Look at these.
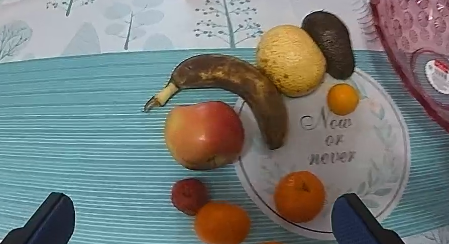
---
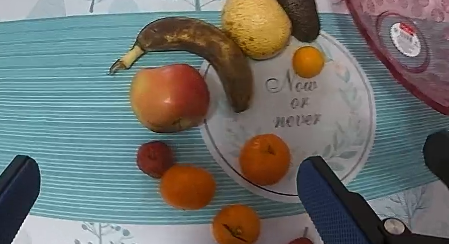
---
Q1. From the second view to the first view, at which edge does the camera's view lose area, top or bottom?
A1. Bottom

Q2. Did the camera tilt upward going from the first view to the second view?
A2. No

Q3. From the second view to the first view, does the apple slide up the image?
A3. No

